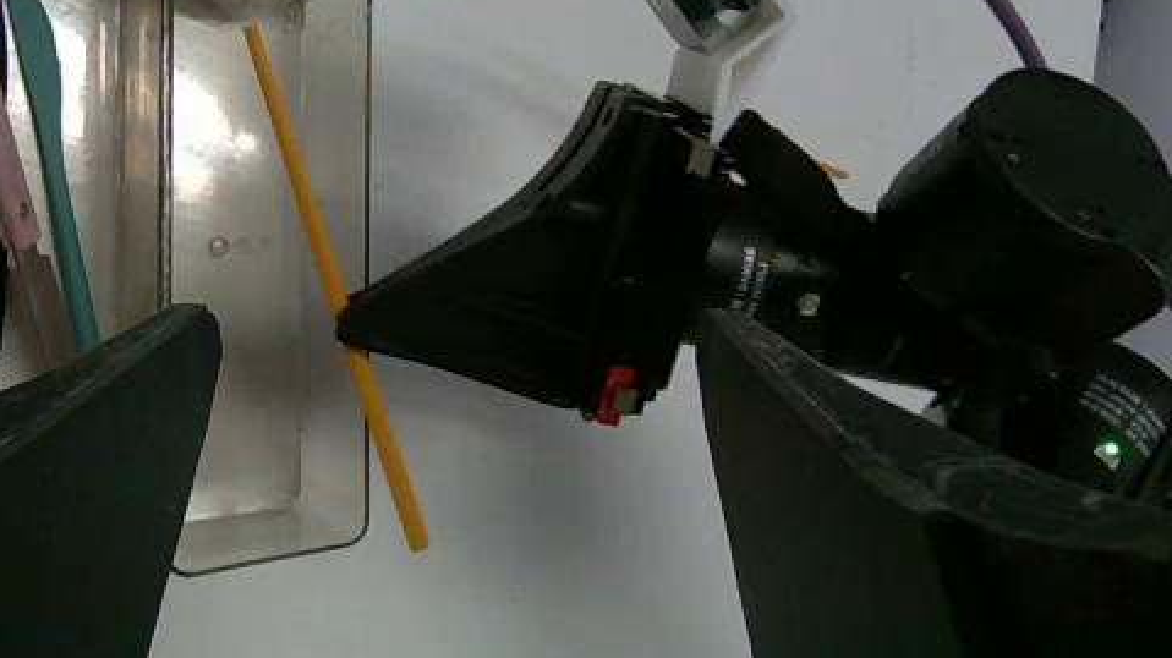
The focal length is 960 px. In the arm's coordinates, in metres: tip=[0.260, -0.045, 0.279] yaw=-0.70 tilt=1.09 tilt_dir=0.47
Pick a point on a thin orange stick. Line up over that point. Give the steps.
Thin orange stick: at (363, 370)
Where the gripper would land: (57, 307)
Offset right in the image ≈ 0.090 m
Offset up in the image ≈ -0.023 m
Image right, in the arm's axes = (cos(yaw), sin(yaw)) = (cos(-0.70), sin(-0.70)) = (0.765, -0.644)
Image up, in the arm's axes = (-sin(yaw), cos(yaw)) = (0.644, 0.765)
Move = offset right · image right + offset up · image up = 0.090 · (0.765, -0.644) + (-0.023) · (0.644, 0.765) = (0.054, -0.076) m
Target = tip + move = (0.260, -0.045) + (0.054, -0.076) = (0.314, -0.121) m
Length of the move = √(0.054² + (-0.076)²) = 0.093 m
Lined up before moving (within 0.02 m)? 0.093 ≥ 0.02, so no
